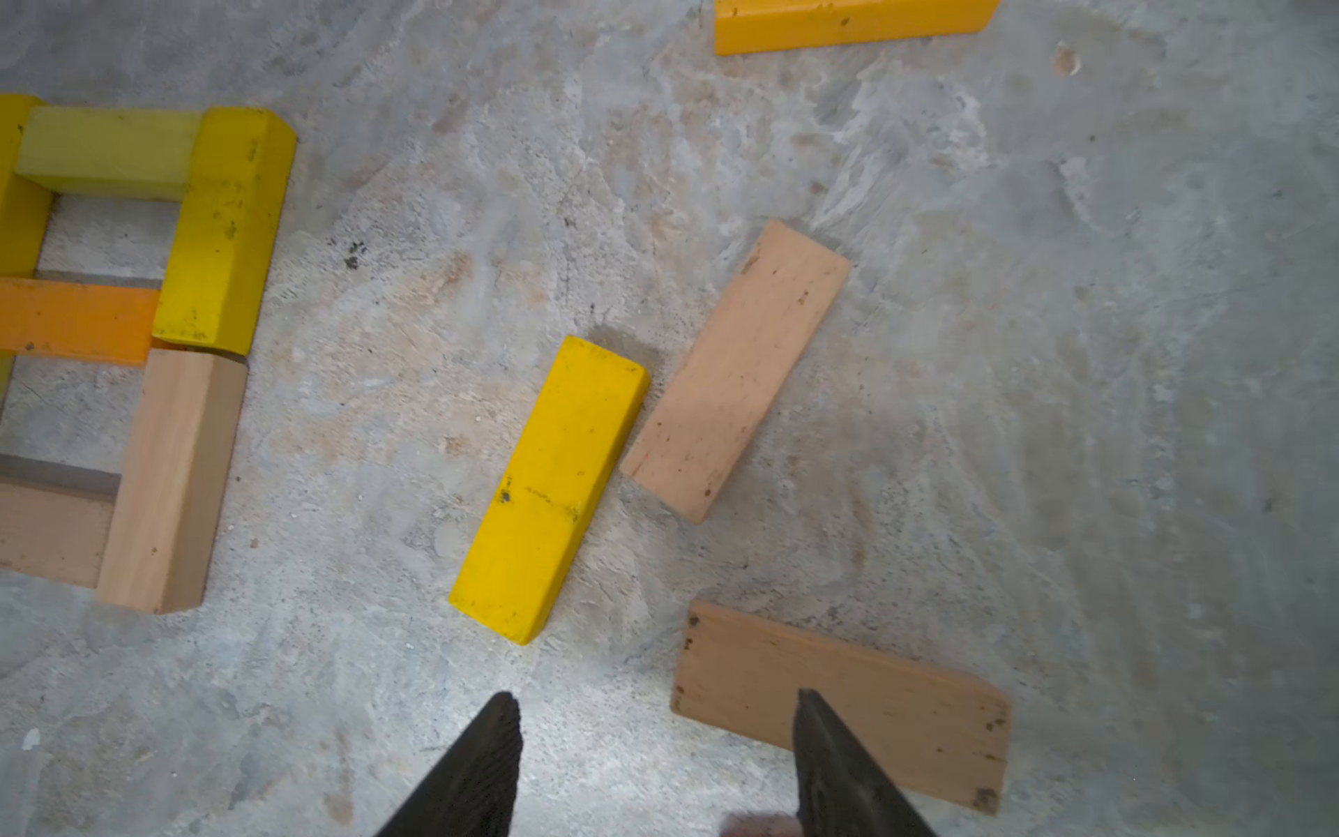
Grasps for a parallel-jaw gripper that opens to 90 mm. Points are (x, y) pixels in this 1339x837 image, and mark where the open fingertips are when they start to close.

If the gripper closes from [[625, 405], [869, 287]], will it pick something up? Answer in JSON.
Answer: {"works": false, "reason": "blocked"}

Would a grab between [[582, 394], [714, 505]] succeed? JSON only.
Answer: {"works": false, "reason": "blocked"}

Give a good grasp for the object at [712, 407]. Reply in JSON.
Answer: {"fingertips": [[674, 310], [810, 430]]}

